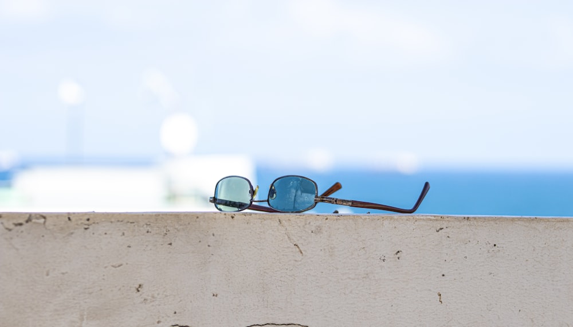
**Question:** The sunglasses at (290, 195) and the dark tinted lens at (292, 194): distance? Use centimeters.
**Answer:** 0.3

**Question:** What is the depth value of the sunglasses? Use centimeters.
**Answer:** 80.9

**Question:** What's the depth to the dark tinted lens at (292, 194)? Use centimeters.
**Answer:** 80.9

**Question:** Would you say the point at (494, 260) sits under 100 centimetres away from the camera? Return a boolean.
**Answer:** True

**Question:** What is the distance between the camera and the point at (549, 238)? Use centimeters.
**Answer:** 79.9

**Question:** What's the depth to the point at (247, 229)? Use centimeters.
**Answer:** 79.3

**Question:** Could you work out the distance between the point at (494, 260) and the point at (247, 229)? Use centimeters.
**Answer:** 24.8

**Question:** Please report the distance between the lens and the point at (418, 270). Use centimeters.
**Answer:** 79.7

